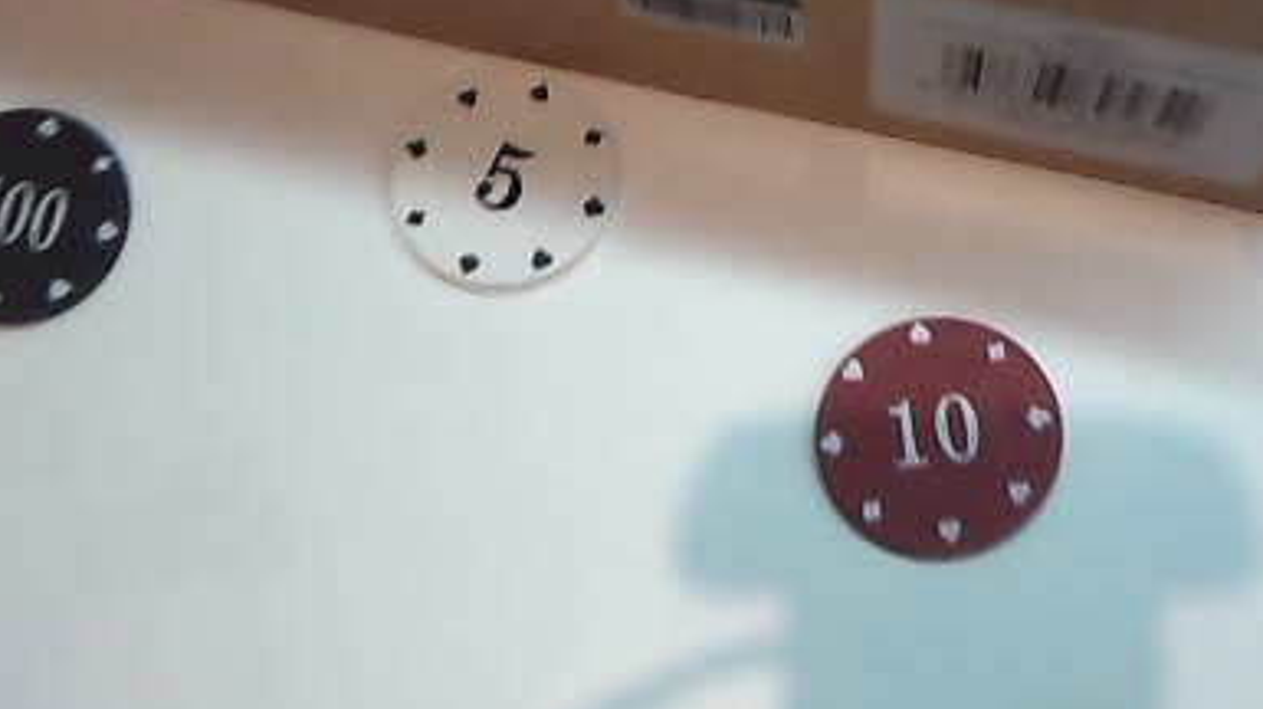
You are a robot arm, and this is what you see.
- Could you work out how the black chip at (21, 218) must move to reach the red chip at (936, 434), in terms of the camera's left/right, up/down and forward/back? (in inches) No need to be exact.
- 6 inches to the right, then 1 inch down, then 1 inch back
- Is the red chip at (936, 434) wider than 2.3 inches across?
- no
